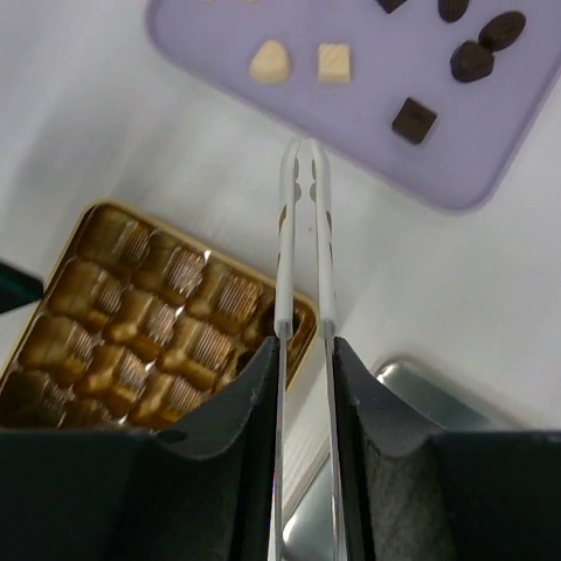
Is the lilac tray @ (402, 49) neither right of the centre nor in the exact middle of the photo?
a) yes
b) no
b
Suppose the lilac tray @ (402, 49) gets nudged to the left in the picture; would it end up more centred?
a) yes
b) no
a
